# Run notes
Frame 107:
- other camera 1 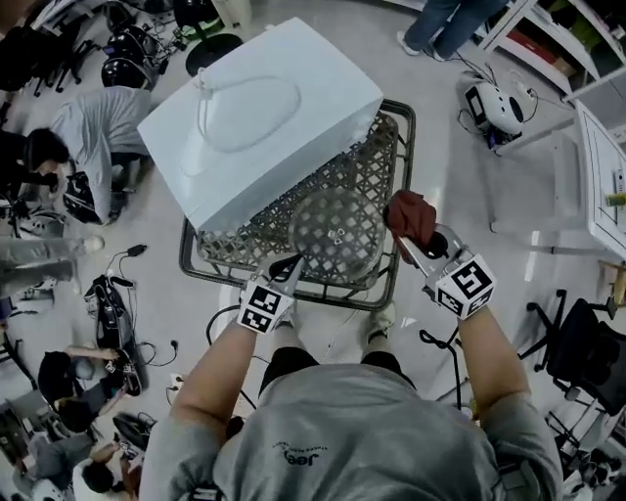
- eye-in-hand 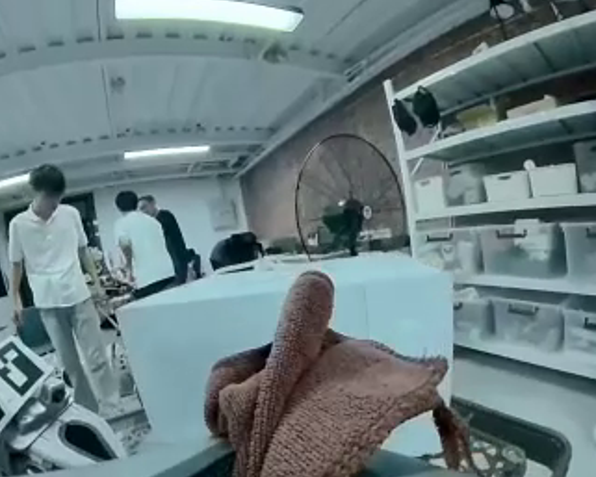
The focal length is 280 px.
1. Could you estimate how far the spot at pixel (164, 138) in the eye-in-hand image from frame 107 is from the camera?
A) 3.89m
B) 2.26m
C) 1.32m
A
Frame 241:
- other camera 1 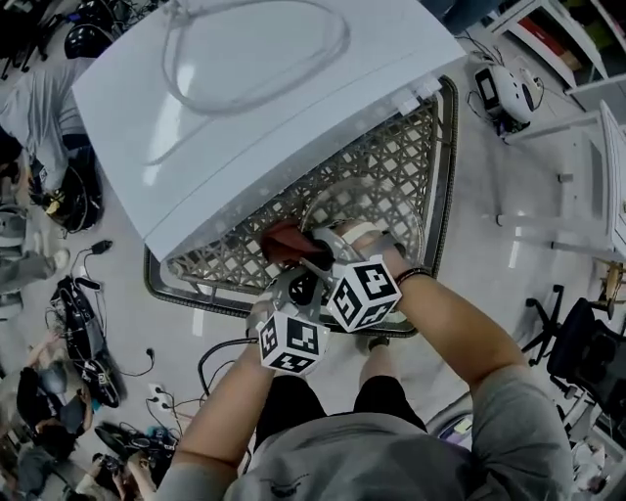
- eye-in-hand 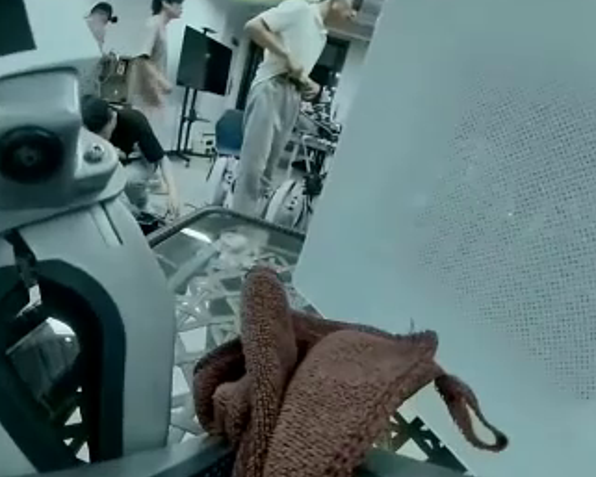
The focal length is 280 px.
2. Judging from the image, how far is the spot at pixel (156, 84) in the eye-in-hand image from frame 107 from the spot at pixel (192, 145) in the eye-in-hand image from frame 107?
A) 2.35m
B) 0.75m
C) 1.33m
C
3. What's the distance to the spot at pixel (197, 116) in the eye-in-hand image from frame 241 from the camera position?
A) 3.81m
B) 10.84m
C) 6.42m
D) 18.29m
A
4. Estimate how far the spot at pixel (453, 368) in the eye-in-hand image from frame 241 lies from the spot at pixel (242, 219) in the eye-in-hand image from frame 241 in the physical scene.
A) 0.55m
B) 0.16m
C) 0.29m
C
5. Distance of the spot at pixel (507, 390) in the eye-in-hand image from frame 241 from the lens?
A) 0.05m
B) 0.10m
B
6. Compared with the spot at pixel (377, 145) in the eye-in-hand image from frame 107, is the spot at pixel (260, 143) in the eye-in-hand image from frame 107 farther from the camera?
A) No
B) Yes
B
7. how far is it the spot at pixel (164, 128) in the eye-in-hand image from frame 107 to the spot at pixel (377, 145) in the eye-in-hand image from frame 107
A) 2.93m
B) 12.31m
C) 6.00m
A
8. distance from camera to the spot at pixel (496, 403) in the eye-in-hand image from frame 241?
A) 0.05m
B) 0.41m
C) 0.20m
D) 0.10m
D
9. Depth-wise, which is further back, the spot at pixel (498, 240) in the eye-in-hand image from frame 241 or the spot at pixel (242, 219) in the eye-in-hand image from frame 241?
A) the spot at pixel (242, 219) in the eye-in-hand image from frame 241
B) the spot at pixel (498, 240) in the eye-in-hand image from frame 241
A
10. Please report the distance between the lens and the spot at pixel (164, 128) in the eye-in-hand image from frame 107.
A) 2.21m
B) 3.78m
B
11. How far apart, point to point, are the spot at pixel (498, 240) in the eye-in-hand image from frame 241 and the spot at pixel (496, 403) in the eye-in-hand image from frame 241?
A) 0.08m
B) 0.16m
A
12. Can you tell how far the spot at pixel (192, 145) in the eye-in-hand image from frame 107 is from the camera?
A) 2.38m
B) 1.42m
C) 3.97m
C
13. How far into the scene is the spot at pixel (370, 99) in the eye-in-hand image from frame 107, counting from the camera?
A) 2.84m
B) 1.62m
A
